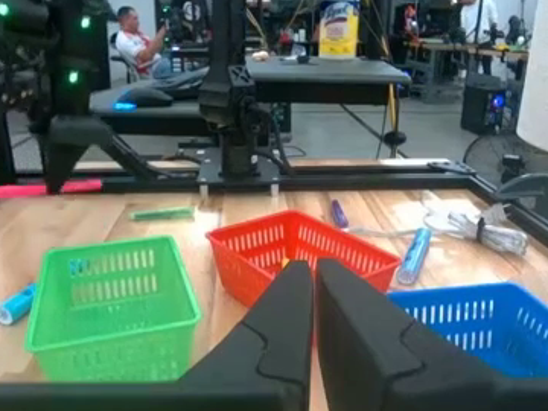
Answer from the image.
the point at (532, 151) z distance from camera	276 centimeters
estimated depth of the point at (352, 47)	141 centimeters
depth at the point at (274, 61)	125 centimeters
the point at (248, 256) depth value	50 centimeters
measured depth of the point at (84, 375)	32 centimeters
